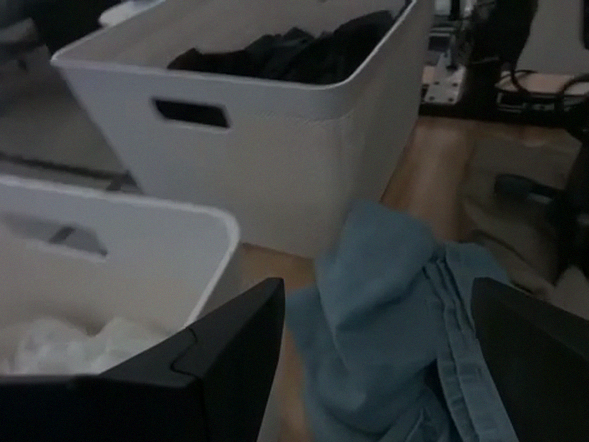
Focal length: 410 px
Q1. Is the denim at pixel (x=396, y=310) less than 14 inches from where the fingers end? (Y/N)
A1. Y

